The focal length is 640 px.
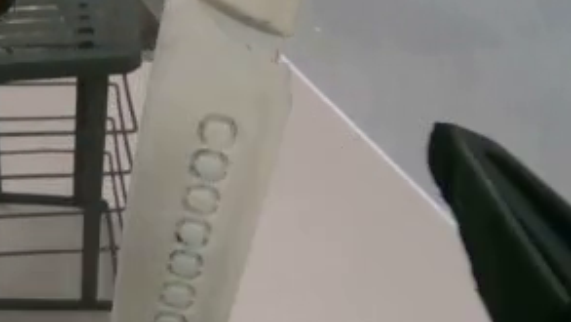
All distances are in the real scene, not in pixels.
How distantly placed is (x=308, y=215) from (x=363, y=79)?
7.24 inches

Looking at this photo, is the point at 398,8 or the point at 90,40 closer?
the point at 90,40

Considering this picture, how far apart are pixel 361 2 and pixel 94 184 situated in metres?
0.451

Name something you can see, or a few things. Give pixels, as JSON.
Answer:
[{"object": "wire rack", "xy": [38, 157]}, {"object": "blade", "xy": [203, 256]}]

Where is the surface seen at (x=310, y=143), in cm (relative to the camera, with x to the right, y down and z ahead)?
(2.6, -2.0, 76.2)

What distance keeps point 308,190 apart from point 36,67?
16.08 inches

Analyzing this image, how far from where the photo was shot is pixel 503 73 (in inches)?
24.39

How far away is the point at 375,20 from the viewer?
72.7cm

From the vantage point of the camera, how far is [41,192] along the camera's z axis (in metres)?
0.533

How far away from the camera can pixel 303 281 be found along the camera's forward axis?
573 mm

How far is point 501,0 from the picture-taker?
0.614 metres

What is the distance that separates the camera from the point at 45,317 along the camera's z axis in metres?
0.437

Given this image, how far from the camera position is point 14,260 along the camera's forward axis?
46.1cm

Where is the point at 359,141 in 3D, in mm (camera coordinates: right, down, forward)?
(79, -22, 755)

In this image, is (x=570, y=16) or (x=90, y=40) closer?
(x=90, y=40)

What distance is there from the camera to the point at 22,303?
43.1 cm

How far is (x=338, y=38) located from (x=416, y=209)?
21.9cm

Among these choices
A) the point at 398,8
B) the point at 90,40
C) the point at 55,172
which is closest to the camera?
the point at 90,40
